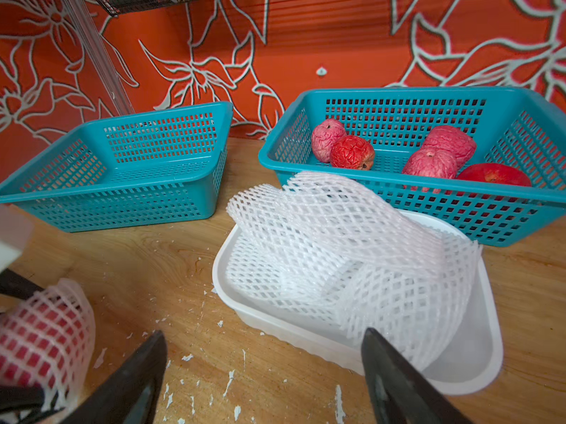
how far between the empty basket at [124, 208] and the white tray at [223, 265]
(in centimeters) About 22.3 cm
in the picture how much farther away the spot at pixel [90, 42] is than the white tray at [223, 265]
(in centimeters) About 34.8 cm
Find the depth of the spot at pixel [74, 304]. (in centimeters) About 18.5 cm
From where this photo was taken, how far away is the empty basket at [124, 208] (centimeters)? About 36.0 cm
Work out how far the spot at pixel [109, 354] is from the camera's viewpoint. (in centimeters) About 25.5 cm
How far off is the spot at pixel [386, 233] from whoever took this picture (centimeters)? About 22.0 cm
